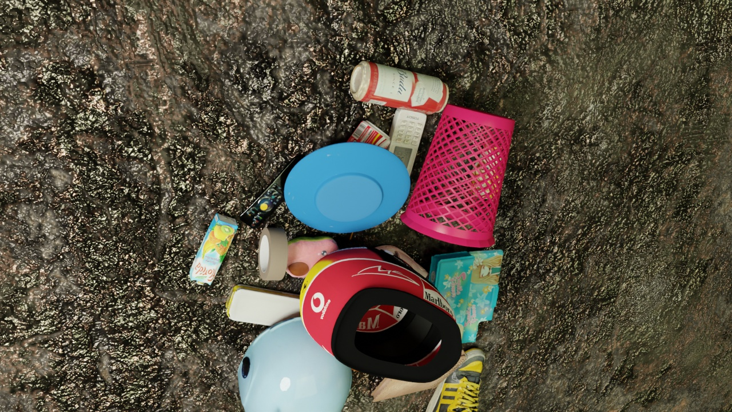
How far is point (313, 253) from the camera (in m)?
0.961
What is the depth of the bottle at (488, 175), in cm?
105.7
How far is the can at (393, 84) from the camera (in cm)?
91.5
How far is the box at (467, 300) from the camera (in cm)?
112.0
